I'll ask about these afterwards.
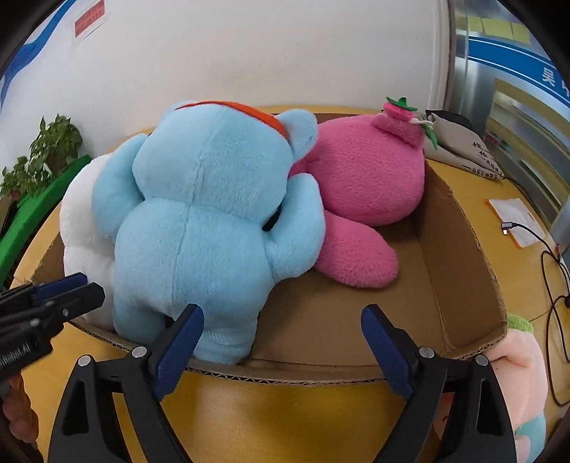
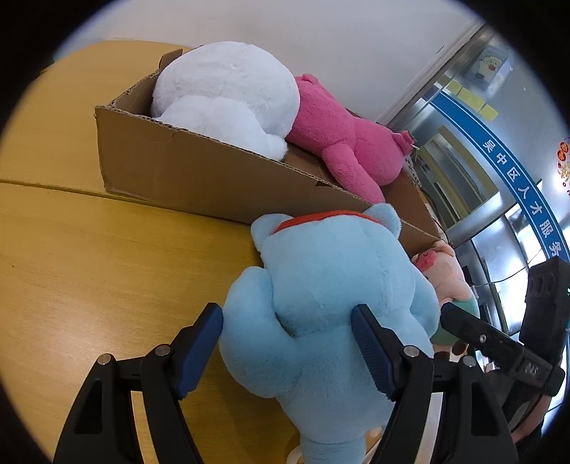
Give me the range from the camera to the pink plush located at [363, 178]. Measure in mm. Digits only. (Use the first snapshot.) 172
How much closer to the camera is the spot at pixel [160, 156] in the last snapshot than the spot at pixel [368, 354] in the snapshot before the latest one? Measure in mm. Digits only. 26
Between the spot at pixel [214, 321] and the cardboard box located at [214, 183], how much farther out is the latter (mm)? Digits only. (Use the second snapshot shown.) 55
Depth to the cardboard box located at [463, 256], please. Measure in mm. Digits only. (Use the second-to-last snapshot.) 140
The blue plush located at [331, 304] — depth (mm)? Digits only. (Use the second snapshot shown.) 115
